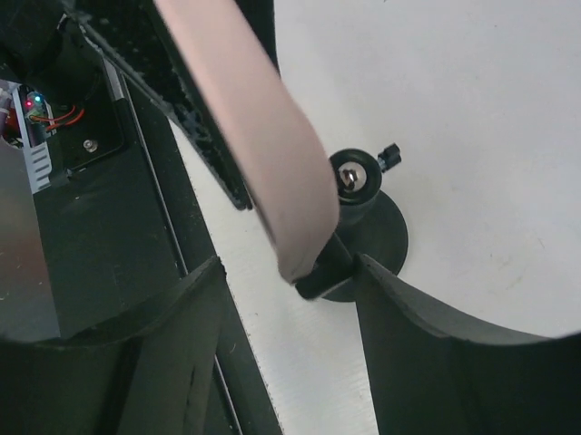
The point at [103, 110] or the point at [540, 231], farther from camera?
I'd go with the point at [103, 110].
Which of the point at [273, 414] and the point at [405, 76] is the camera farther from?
The point at [405, 76] is further.
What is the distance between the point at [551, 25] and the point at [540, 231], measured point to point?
About 8.4 inches.
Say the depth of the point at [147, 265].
Close to 13.2 inches.
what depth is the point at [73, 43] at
Roughly 14.0 inches.
